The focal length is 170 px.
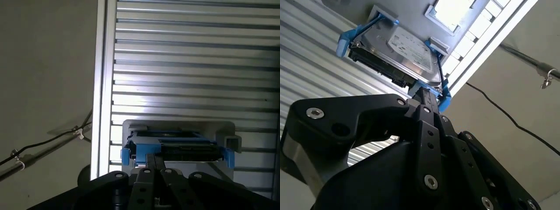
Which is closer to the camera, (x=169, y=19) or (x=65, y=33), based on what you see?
(x=169, y=19)

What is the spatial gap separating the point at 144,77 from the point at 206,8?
0.18m

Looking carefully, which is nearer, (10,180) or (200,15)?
(200,15)

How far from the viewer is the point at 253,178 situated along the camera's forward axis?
33.5cm

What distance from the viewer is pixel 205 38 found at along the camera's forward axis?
0.33 metres

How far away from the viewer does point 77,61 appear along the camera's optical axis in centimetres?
116.6

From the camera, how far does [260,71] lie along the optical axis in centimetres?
32.8

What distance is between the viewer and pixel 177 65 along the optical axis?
13.06 inches

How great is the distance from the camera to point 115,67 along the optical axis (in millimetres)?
335

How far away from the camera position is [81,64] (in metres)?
1.17

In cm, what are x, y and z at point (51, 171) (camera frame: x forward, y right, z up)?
(118.2, -62.0, -46.0)

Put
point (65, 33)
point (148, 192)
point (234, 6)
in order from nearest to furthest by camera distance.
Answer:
point (148, 192), point (234, 6), point (65, 33)

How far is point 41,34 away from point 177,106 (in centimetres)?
122.9

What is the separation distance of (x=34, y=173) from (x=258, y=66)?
1.40 meters

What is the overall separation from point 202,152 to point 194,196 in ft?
0.37

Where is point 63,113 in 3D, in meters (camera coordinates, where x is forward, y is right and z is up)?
(1.171, -0.533, -0.048)

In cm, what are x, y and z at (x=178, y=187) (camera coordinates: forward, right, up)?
(8.8, 1.9, -4.2)

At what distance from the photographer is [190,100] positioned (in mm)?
333

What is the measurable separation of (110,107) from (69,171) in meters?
1.06

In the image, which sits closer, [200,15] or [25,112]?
[200,15]

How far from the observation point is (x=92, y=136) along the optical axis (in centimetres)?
33.0

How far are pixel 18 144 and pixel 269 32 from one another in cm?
144.8

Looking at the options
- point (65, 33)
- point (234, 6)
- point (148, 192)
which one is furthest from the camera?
point (65, 33)
